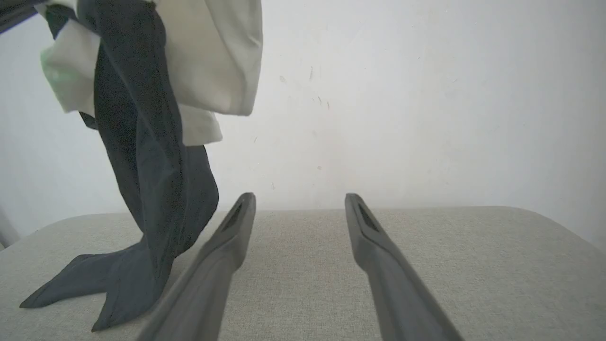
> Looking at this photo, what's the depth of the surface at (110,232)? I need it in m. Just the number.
0.443
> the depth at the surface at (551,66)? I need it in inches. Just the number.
17.7
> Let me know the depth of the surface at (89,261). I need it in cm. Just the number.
34.1
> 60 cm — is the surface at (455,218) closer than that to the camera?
Yes
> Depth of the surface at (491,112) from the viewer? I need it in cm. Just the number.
50.3
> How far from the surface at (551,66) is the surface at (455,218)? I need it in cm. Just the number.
38.7
